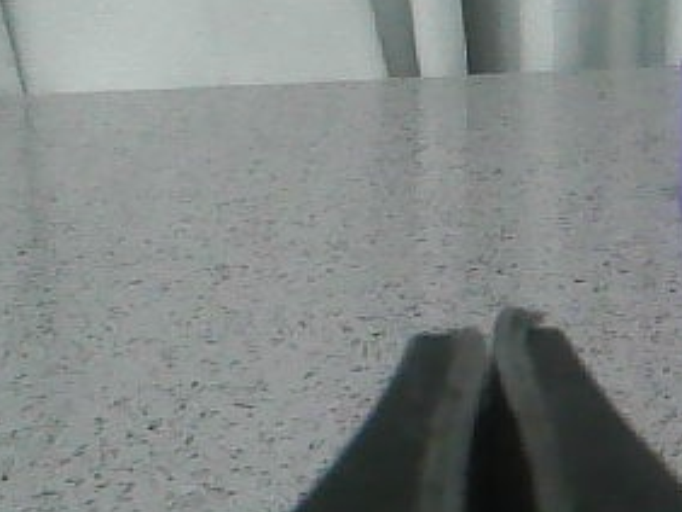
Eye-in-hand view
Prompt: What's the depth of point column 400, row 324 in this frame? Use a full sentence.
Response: Relative to the camera, point column 400, row 324 sits at a depth of 38 cm.

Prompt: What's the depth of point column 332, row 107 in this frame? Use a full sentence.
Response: Relative to the camera, point column 332, row 107 sits at a depth of 61 cm.

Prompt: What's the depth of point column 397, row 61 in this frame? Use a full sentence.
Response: Relative to the camera, point column 397, row 61 sits at a depth of 67 cm.

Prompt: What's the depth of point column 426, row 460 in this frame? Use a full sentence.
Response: Relative to the camera, point column 426, row 460 sits at a depth of 9 cm.

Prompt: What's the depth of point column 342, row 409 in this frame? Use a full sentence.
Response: Relative to the camera, point column 342, row 409 sits at a depth of 33 cm.

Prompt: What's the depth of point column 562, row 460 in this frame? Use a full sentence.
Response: Relative to the camera, point column 562, row 460 sits at a depth of 9 cm.

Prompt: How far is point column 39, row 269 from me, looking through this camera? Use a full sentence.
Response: The distance from the camera to point column 39, row 269 is 45 cm.

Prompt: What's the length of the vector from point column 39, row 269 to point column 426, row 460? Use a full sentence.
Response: The distance of point column 39, row 269 from point column 426, row 460 is about 37 cm.

